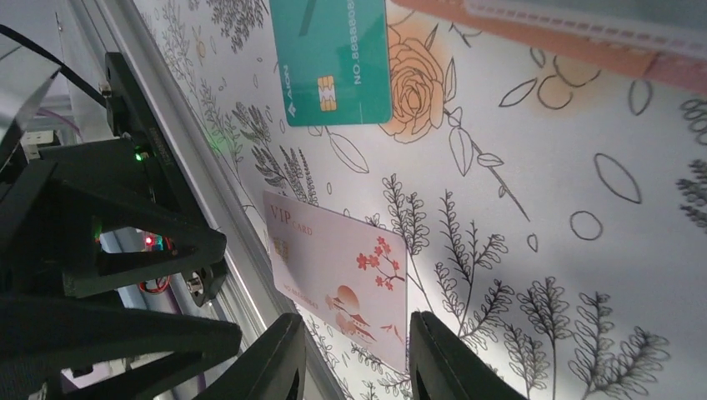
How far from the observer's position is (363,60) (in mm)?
104

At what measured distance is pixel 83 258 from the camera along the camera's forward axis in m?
0.165

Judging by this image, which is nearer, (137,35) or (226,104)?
(226,104)

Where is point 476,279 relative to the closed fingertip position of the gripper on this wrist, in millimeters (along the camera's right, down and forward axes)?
(31, -13, 0)

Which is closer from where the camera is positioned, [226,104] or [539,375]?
[539,375]

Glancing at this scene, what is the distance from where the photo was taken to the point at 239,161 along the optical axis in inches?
7.15

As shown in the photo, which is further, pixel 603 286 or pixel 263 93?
pixel 263 93

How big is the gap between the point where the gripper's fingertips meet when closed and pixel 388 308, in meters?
0.032

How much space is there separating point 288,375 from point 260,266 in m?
0.131

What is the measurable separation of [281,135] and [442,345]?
10.5 centimetres

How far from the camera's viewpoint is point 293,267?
168 millimetres

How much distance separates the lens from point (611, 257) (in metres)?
0.071

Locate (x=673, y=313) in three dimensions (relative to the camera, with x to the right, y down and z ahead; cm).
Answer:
(5.9, 2.1, 6.6)

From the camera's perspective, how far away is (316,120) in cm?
12.7

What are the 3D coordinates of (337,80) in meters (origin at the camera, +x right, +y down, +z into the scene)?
(-0.006, -0.039, 0.114)

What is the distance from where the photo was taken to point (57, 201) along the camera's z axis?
151 millimetres

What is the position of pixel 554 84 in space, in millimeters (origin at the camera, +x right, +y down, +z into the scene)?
(40, -23, 70)

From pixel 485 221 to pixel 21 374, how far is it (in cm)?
13.0

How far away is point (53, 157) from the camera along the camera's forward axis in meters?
0.216

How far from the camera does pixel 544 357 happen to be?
8.7cm

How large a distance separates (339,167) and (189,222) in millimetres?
96

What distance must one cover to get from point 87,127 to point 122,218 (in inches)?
15.80

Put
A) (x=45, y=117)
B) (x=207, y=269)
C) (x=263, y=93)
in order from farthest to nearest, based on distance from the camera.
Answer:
(x=45, y=117)
(x=207, y=269)
(x=263, y=93)

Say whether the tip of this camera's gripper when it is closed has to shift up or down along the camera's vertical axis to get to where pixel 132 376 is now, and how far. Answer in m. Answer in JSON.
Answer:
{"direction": "down", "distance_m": 0.031}

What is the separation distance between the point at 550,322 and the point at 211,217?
190 millimetres

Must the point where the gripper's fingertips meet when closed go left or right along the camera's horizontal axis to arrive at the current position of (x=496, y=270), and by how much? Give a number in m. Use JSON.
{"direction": "right", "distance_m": 0.034}

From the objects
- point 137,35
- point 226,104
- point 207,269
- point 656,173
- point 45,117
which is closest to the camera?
point 656,173
